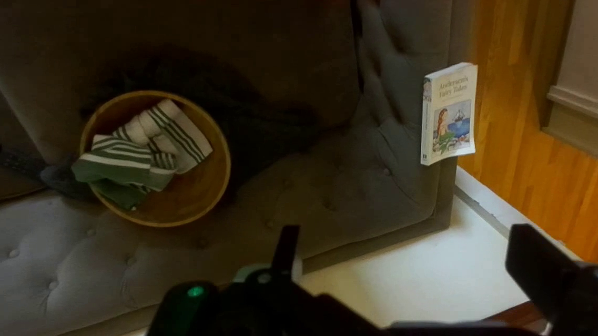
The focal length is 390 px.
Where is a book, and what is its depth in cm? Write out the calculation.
Pixel: (450, 112)
Edges: (447, 158), (450, 66)
Size in the image = sqrt((450 - 447)^2 + (158 - 66)^2) = 92 px
Real size: about 20.9 cm
Depth = focal length * real size / size in the image = 390 * 20.9 / 92 = 88.6 cm
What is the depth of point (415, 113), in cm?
86.0
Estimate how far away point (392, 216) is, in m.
1.00
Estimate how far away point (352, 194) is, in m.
1.00
